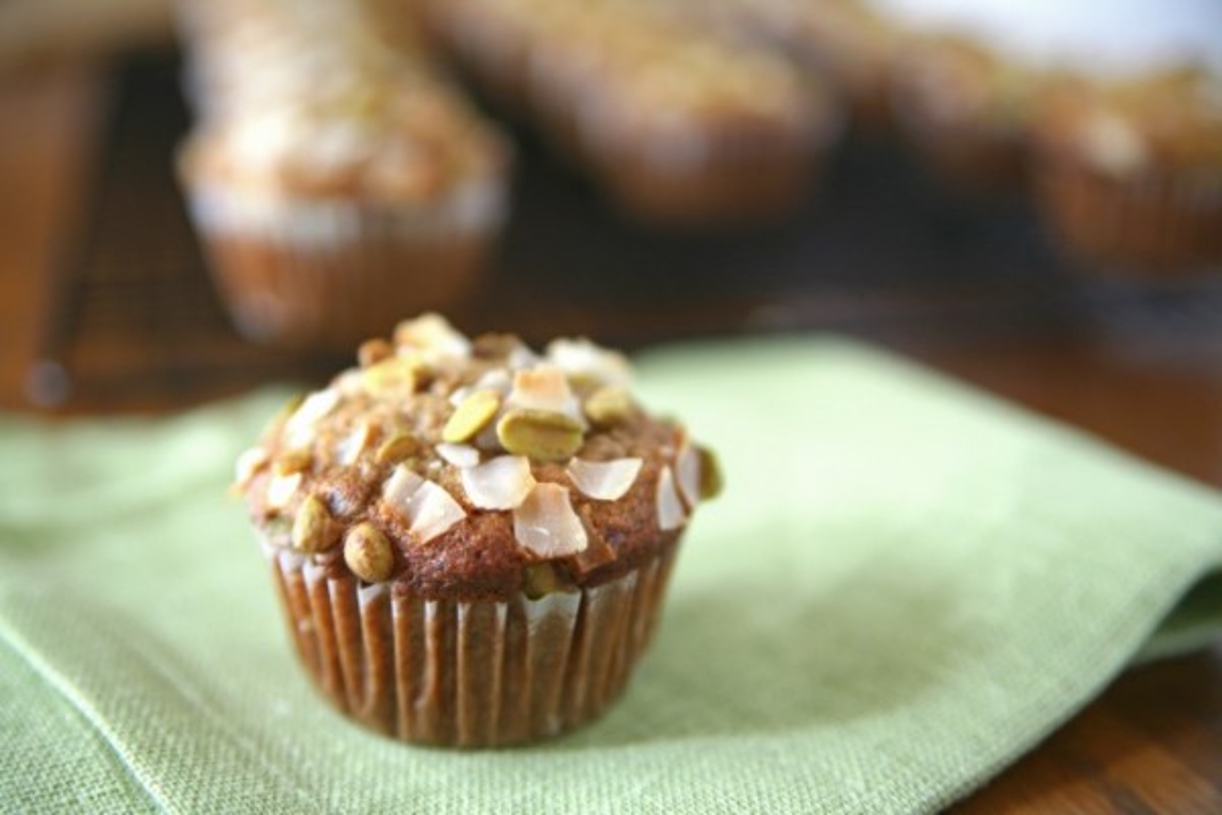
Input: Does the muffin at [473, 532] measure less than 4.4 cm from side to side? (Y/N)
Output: N
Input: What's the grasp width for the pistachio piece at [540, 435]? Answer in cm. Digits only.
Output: 0.7
